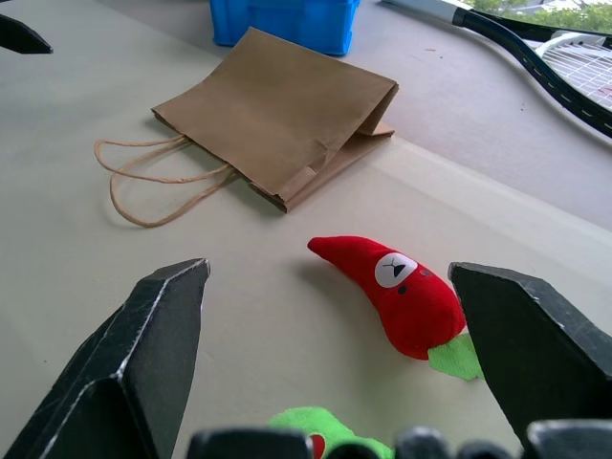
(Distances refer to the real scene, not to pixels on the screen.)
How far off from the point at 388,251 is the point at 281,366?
3.34 inches

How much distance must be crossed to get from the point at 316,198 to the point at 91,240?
16.2cm

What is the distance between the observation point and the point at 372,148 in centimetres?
32.5

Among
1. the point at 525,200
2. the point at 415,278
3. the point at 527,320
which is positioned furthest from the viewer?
the point at 525,200

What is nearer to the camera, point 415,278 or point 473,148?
point 415,278

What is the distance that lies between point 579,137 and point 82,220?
42.8 cm

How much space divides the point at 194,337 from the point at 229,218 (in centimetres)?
19.1

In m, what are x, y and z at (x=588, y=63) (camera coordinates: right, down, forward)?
(0.309, -0.178, 0.400)

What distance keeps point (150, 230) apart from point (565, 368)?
0.836 ft

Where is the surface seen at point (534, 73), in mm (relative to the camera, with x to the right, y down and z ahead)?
(240, -161, 384)

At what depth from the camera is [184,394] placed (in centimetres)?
7.8

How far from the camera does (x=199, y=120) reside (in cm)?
35.1

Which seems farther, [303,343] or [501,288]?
[303,343]

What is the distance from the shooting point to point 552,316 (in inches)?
2.61

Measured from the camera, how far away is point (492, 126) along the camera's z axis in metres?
0.35

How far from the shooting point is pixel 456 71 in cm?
40.9

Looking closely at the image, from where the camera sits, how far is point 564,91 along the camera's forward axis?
0.35 m

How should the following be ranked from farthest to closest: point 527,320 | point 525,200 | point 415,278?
point 525,200 > point 415,278 > point 527,320

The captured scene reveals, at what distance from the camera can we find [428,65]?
417mm

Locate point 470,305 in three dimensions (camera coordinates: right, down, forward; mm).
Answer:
(42, 19, 93)

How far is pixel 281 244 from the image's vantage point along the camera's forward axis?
0.25 meters

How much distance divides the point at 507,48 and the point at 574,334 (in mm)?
468
